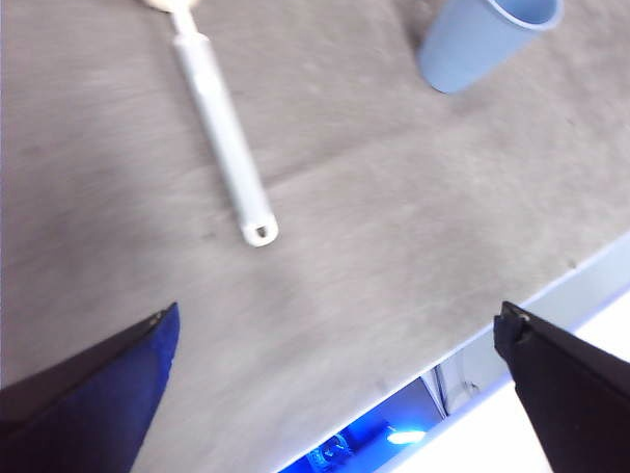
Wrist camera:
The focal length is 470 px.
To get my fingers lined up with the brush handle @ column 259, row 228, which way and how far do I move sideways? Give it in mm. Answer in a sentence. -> The sideways correction needed to align the end effector with the brush handle is 56 millimeters to the left.
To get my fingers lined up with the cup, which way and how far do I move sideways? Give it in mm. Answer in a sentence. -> The sideways correction needed to align the end effector with the cup is 109 millimeters to the right.
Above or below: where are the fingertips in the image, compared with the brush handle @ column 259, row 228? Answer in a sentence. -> In the image, the fingertips are below the brush handle @ column 259, row 228.
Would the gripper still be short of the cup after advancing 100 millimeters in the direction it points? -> Yes
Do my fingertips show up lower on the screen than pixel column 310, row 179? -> Yes.
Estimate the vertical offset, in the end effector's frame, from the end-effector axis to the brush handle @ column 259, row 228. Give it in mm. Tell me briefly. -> The gripper should go 46 millimeters down.
